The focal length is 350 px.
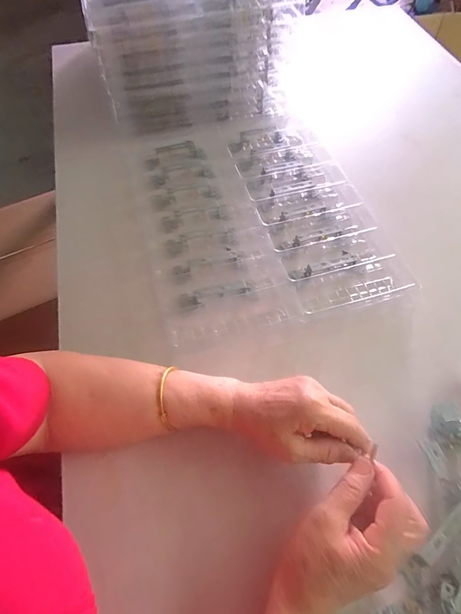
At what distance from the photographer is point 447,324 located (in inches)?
19.19

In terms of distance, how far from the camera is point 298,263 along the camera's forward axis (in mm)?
523

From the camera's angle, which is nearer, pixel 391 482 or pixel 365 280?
pixel 391 482

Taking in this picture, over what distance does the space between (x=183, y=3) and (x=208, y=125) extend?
17.9 cm

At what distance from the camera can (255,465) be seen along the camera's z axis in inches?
14.36

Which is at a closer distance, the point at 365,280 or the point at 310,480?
the point at 310,480

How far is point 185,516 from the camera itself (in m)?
0.35

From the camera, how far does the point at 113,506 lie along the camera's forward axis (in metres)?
0.36

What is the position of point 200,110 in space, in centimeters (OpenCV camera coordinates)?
(-5.6, -36.5, 65.8)

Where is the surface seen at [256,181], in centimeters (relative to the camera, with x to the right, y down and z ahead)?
(4.4, -21.0, 59.3)

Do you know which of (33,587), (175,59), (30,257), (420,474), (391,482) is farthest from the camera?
(30,257)

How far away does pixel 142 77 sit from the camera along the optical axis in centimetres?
58.7

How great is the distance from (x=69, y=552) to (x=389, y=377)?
385mm

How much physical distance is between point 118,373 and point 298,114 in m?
0.63

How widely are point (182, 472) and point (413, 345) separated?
0.33 meters

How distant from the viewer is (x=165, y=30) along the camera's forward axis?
551mm

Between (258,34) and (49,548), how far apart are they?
0.74 metres

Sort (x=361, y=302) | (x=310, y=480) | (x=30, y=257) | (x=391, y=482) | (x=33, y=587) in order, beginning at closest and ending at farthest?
(x=33, y=587) < (x=391, y=482) < (x=310, y=480) < (x=361, y=302) < (x=30, y=257)

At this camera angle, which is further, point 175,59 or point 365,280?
point 175,59

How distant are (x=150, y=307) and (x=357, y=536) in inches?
13.47

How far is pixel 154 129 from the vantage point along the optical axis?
0.67 metres

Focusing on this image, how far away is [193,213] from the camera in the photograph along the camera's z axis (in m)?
0.56

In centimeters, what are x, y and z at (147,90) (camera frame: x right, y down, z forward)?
(-14.2, -37.3, 60.8)
